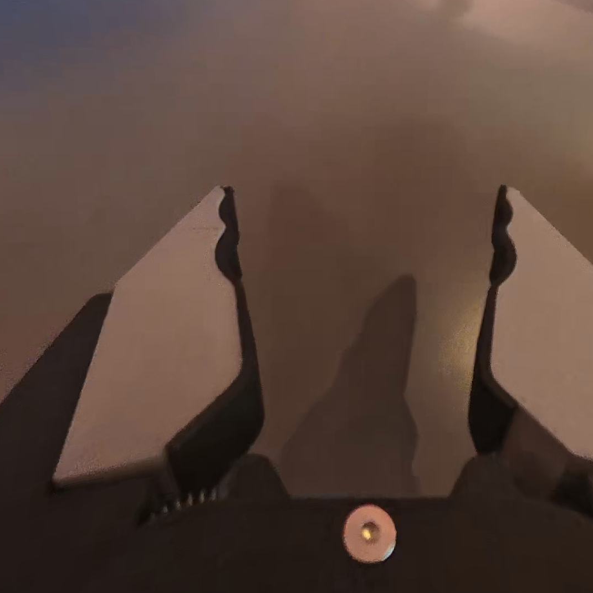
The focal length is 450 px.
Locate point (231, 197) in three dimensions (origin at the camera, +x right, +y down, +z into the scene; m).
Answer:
(-0.017, -0.029, 0.126)

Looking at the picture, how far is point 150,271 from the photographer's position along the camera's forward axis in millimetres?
101

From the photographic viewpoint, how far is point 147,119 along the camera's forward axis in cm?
23.3

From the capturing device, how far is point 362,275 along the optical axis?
19.7cm

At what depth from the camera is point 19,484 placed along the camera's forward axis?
0.069m

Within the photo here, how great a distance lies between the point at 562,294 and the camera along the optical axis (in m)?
0.083

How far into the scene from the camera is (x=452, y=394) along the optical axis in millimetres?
179

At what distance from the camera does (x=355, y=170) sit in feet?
0.696

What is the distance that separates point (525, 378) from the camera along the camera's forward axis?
0.231 ft

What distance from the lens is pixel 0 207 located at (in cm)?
22.5

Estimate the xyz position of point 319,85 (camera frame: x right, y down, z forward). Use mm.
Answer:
(13, -116, 230)

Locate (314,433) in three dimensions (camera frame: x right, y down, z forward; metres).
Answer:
(0.009, 0.050, 0.181)
